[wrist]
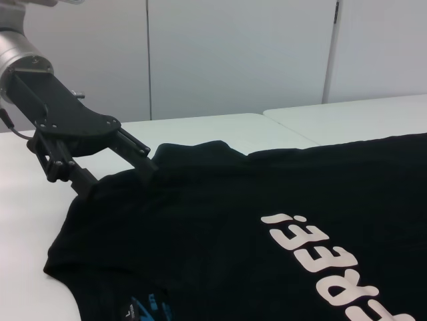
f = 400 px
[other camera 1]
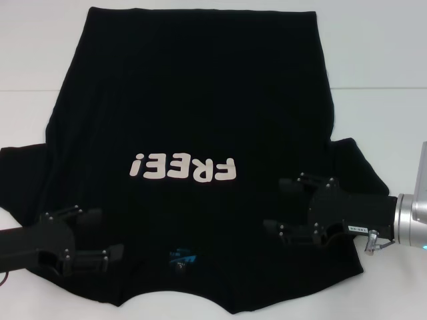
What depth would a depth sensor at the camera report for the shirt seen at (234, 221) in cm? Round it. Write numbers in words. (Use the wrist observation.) forty-three centimetres
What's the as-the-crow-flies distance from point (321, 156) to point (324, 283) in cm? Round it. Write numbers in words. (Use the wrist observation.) thirty centimetres
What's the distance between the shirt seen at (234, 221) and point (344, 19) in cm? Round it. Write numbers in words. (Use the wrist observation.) sixty-five centimetres
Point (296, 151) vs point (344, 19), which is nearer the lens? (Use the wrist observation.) point (296, 151)
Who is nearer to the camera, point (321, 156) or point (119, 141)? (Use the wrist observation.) point (119, 141)
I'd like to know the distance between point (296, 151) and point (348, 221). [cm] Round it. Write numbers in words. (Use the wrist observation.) twenty centimetres
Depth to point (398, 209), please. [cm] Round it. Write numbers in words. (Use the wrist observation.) forty-eight centimetres
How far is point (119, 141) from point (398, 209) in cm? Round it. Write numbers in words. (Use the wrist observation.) thirty-three centimetres
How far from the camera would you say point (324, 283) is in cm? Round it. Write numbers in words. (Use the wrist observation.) thirty-five centimetres
